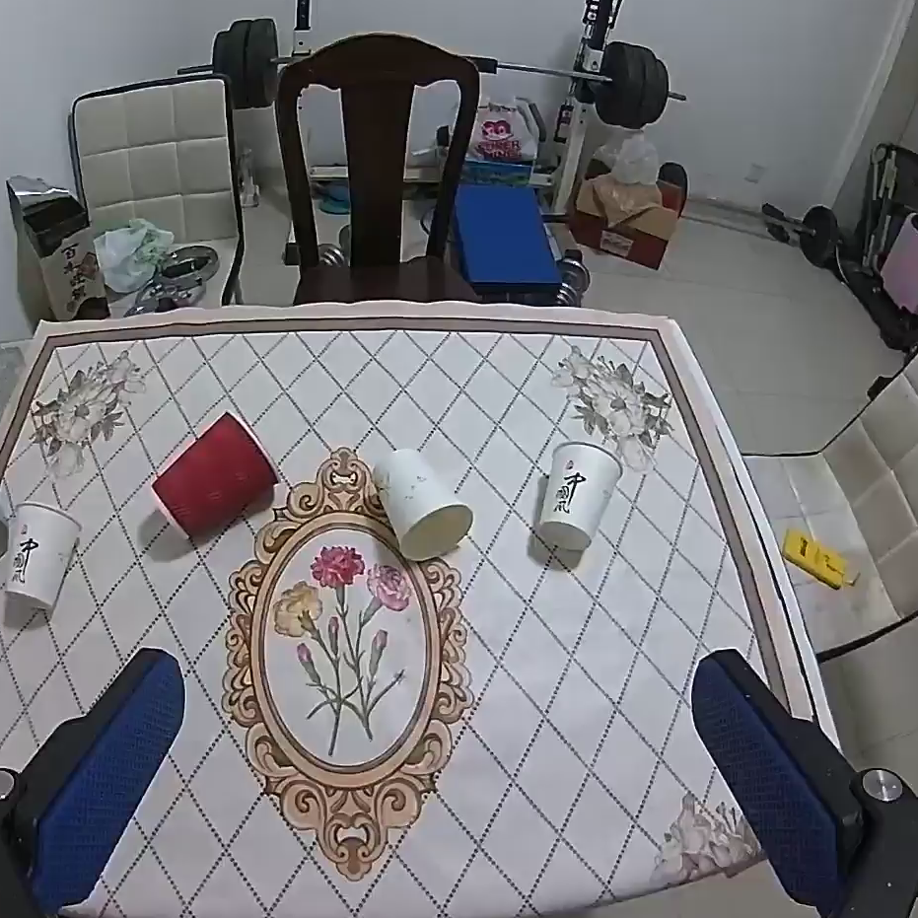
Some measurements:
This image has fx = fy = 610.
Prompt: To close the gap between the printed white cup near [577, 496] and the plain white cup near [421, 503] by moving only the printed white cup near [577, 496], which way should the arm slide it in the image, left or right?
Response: left

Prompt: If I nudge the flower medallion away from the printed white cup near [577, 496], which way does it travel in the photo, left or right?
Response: left

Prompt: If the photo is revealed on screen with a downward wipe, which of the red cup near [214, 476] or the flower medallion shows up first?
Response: the red cup

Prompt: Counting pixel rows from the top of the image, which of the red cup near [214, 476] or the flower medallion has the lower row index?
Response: the red cup

